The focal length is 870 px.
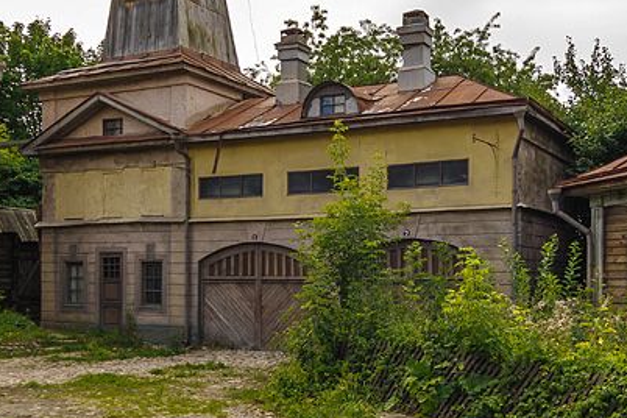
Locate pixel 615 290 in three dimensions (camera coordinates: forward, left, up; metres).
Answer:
(17.17, -5.95, -1.60)

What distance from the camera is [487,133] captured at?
764 inches

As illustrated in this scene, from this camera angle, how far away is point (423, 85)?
2212 centimetres

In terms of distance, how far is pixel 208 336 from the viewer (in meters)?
23.0

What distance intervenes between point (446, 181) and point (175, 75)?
843 centimetres

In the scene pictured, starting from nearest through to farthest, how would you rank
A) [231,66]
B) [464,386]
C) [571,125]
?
[464,386]
[571,125]
[231,66]

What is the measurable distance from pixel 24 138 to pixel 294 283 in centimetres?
2032

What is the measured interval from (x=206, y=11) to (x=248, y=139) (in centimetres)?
723

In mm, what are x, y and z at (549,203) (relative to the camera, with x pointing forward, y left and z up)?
(20750, -5649, 142)

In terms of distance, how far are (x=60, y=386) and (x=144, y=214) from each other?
9067 millimetres

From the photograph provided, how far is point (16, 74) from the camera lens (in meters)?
37.5

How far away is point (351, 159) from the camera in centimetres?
2135

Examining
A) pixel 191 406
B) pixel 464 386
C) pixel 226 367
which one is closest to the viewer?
pixel 464 386

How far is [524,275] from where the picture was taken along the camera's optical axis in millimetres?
12485

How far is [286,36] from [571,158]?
8.50 meters

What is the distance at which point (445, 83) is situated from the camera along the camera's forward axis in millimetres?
21871

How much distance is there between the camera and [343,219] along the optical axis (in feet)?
43.5

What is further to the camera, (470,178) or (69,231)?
(69,231)

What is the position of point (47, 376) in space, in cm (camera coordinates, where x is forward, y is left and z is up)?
(1650, 488, -306)

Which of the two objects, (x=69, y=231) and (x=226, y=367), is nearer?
(x=226, y=367)

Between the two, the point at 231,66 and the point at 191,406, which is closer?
the point at 191,406

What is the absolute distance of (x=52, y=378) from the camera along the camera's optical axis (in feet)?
53.3

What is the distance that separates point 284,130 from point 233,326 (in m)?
5.22
